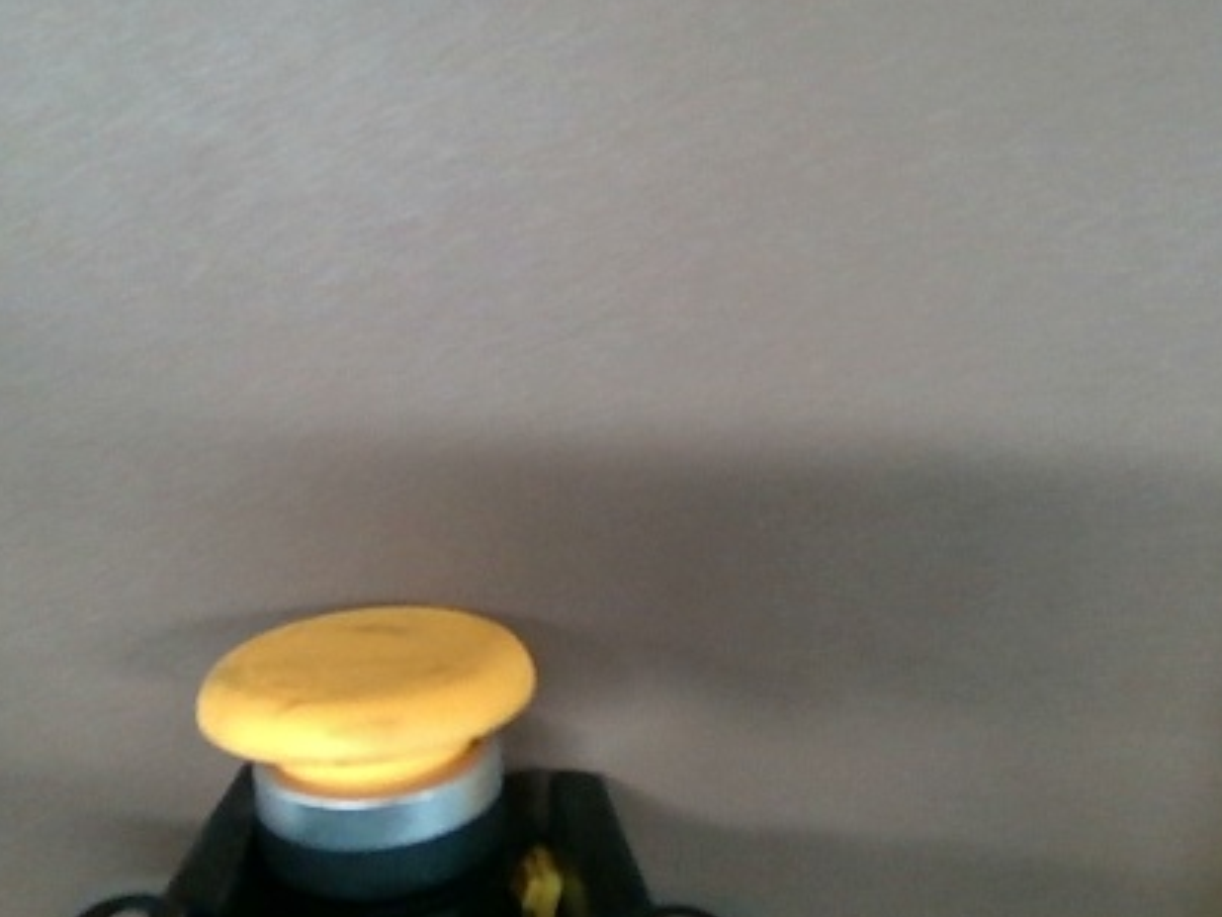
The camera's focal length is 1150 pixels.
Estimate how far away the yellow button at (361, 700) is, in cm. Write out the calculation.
Real size ≈ 3.8 cm
Endpoints: (200, 700), (526, 700)
Size in pixels = 526 − 200 = 326 px
Distance from the camera = focal length × real size / size in pixels = 1150 × 3.8 / 326 = 13.4 cm
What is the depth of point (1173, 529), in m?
0.149
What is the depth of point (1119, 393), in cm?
14.7
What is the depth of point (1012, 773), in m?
0.153
